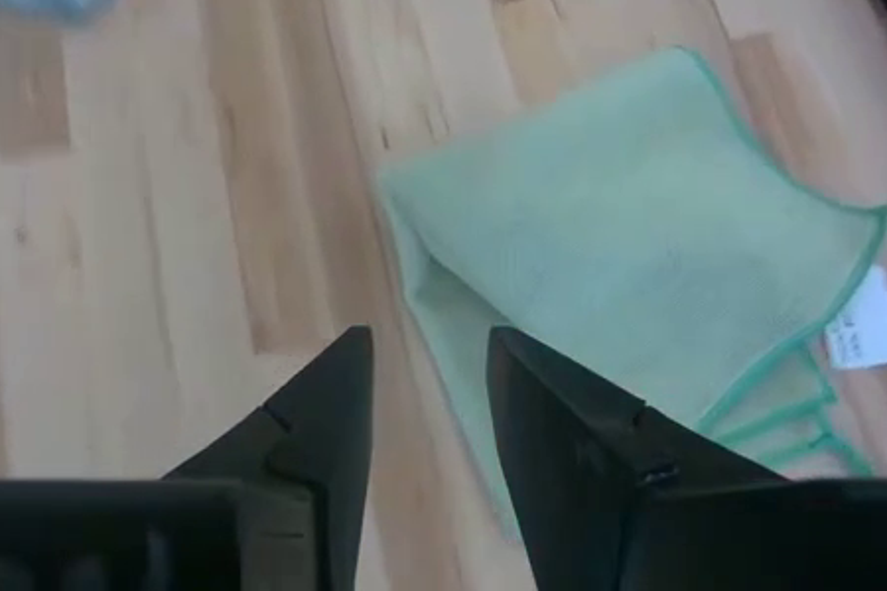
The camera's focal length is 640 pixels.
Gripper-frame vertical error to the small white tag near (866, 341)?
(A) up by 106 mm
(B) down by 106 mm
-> (B)
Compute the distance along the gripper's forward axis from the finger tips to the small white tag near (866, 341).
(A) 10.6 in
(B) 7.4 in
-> (B)
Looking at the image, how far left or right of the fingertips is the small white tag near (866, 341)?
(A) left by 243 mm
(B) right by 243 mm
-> (B)
